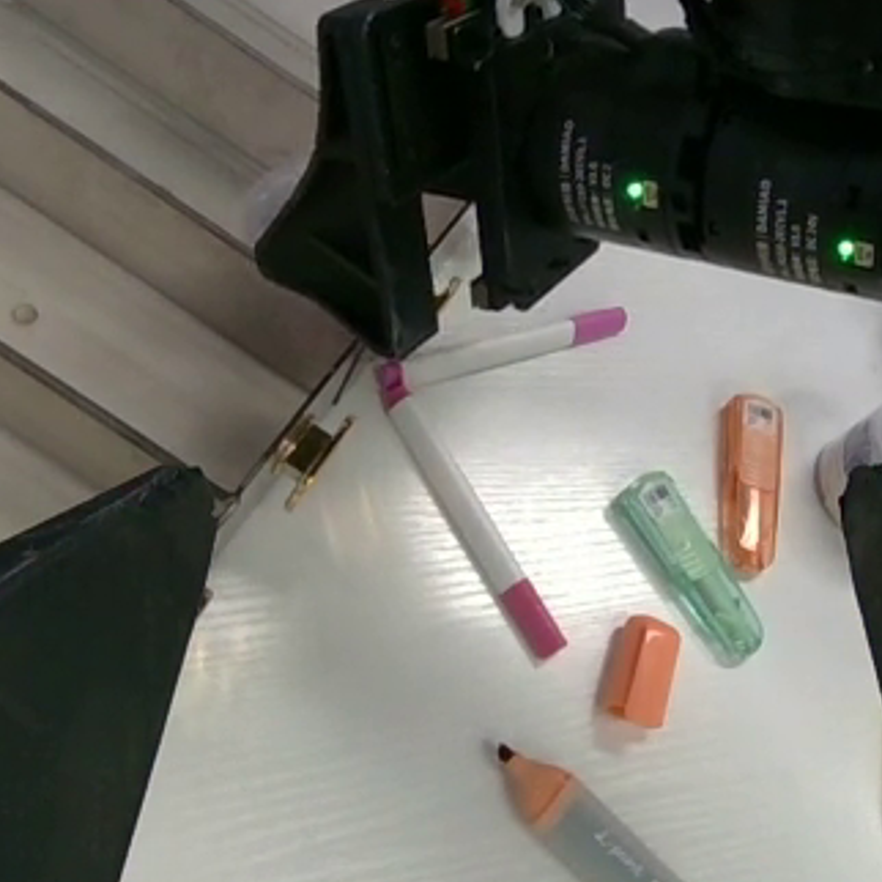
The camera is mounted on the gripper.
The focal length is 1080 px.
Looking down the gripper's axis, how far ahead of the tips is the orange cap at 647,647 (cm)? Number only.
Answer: 9.6
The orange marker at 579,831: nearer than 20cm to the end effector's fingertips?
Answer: No.
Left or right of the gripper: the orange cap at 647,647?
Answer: right
